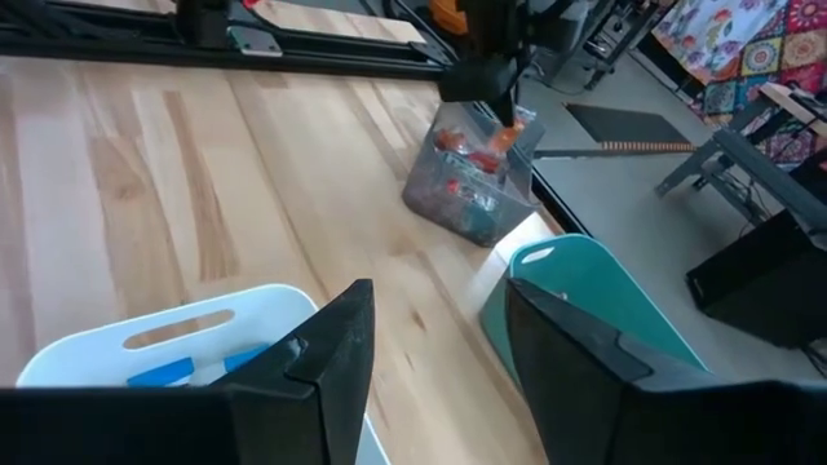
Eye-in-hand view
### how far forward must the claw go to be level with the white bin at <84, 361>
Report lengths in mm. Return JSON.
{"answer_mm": 72}

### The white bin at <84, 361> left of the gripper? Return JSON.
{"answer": true}

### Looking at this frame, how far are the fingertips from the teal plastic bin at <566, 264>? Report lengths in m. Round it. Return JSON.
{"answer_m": 0.36}

